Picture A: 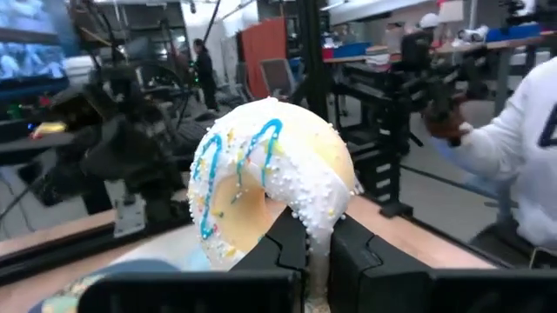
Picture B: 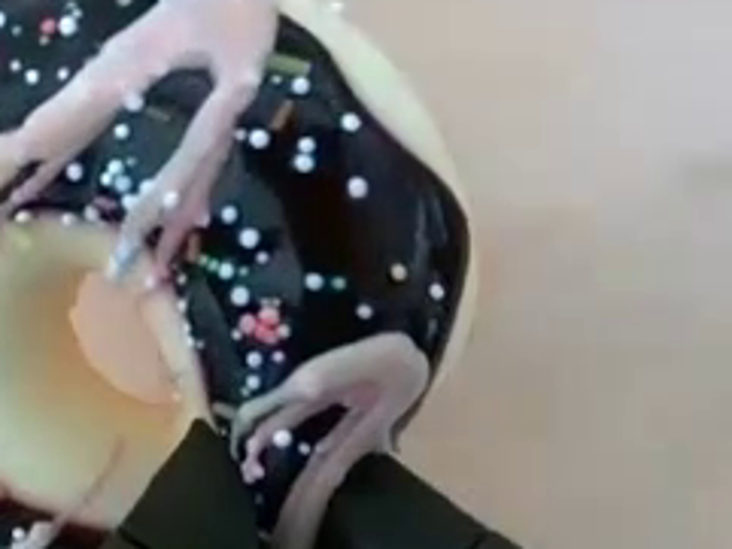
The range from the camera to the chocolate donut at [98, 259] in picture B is 9.3 cm.
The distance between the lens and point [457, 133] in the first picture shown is 54.7 cm.
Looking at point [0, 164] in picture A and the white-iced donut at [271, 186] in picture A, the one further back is point [0, 164] in picture A.
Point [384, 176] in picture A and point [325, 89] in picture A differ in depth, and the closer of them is point [325, 89] in picture A.
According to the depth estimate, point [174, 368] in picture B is 9.1 cm from the camera.
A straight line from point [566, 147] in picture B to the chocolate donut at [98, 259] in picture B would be 9.2 cm long.
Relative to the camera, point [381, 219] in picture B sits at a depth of 9.1 cm.
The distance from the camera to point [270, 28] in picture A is 365.5 cm.
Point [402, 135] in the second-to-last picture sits 76.1 cm from the camera.
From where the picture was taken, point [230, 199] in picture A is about 11.9 cm away.
